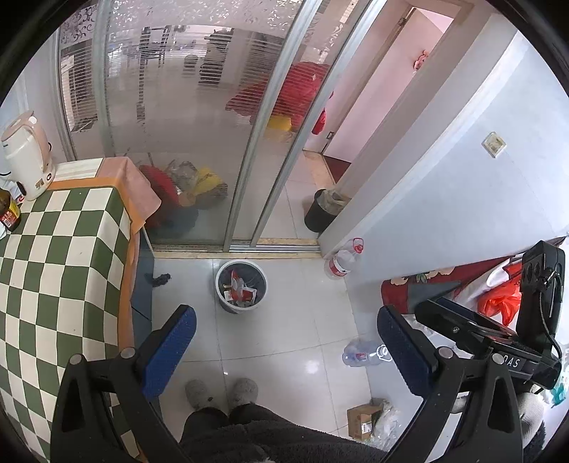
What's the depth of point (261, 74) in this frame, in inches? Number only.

18.8

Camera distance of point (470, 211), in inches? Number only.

26.7

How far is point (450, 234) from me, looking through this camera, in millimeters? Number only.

776

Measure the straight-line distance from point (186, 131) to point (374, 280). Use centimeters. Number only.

123.8

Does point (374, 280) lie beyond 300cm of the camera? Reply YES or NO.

NO

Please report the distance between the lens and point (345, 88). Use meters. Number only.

1.595

